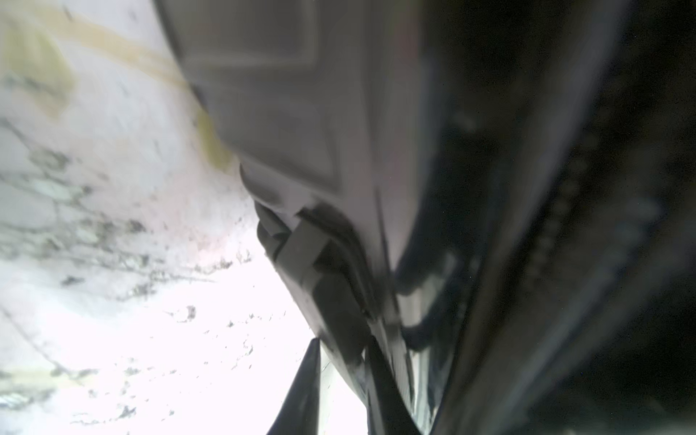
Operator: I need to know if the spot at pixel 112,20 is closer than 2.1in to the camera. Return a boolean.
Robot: False
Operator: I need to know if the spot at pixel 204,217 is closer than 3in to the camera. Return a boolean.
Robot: False
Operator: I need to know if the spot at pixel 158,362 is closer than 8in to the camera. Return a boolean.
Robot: True
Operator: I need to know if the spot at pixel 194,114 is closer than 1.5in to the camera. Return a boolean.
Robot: False
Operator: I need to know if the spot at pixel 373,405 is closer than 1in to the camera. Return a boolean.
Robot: False
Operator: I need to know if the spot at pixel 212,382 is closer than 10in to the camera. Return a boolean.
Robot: True
